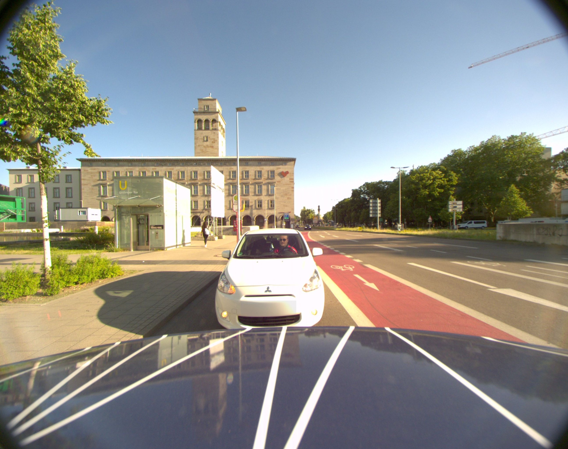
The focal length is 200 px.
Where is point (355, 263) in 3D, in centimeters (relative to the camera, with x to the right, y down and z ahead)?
(289, 152, 817)

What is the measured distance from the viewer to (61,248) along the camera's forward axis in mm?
12343

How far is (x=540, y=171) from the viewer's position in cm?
5027

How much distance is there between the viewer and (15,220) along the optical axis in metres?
47.0

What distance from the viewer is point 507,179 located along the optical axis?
52882mm

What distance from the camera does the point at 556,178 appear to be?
54.1m

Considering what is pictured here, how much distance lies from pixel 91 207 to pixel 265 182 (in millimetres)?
48506

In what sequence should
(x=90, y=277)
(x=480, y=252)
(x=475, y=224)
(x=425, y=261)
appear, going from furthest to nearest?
(x=475, y=224), (x=480, y=252), (x=425, y=261), (x=90, y=277)

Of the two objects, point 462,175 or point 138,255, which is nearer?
point 138,255

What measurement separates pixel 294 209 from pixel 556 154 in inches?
2773

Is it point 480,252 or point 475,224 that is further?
point 475,224

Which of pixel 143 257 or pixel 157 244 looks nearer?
pixel 143 257

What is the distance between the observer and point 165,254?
1076cm

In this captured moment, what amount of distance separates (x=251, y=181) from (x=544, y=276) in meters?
54.6

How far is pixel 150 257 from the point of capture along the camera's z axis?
992 cm

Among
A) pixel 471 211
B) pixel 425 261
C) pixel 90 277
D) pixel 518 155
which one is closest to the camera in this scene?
pixel 90 277

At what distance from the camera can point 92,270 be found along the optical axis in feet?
18.3

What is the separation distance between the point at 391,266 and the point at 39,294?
9916mm

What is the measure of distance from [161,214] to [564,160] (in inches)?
3376

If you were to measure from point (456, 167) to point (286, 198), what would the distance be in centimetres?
5290

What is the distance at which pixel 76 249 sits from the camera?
473 inches

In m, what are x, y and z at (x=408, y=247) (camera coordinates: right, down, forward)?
(7.74, 1.28, 12.50)

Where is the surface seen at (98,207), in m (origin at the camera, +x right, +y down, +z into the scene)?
(-51.50, -5.32, 55.15)
